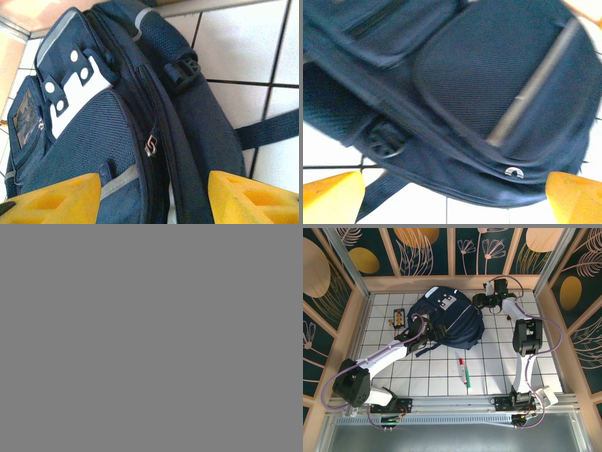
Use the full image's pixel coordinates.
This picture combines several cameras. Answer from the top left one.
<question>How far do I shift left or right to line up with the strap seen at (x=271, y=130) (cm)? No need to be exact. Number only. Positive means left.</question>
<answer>-12</answer>
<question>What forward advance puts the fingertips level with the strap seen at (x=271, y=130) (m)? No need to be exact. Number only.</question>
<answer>0.09</answer>
